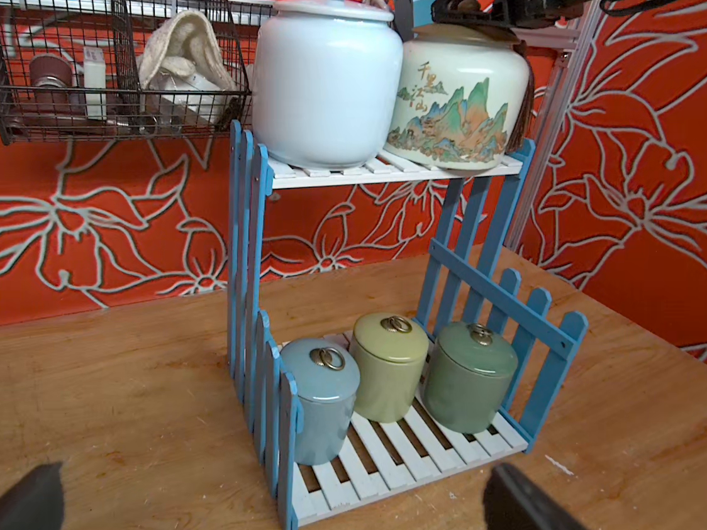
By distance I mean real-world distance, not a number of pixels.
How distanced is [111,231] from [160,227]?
6.9 cm

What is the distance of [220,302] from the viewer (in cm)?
63.2

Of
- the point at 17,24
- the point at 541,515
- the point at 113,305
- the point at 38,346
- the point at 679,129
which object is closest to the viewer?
the point at 541,515

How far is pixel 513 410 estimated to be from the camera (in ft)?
1.882

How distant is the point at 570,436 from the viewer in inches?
22.07

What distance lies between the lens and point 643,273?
2.859 feet

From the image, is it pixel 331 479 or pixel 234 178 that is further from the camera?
pixel 331 479

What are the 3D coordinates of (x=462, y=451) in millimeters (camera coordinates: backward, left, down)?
(-485, -106, 181)

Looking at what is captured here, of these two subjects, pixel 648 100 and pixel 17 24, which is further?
pixel 648 100

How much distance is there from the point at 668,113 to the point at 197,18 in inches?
30.55

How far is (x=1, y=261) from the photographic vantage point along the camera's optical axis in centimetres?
47.5

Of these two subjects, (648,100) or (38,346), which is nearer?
(38,346)

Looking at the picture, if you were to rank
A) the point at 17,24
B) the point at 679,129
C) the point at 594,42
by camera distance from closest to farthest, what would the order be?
the point at 17,24 → the point at 679,129 → the point at 594,42

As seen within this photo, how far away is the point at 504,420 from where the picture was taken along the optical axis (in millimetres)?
536

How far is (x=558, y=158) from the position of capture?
95.6 centimetres

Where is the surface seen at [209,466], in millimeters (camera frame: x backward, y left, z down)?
(-410, 146, 188)

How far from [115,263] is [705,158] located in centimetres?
92.0

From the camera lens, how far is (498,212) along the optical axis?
20.00 inches

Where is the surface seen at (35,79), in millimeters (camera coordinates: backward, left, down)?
(-342, 301, -165)

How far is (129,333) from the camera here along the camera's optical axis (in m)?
0.531

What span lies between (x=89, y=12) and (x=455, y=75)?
1.266 ft

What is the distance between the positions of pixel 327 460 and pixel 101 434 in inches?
9.25

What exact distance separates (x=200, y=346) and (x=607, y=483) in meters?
0.474
